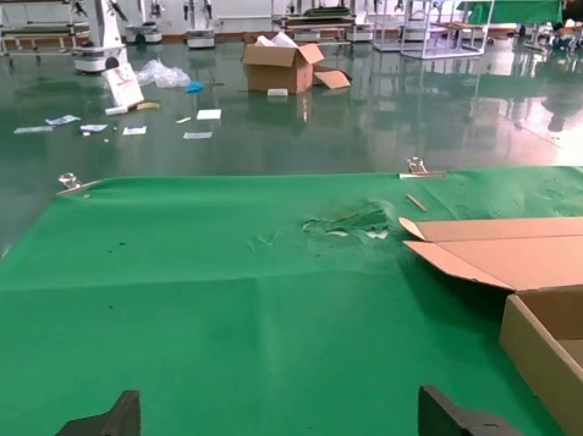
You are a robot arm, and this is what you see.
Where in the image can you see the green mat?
[242, 324]

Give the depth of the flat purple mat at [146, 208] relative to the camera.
This image doesn't seem to have a flat purple mat in it.

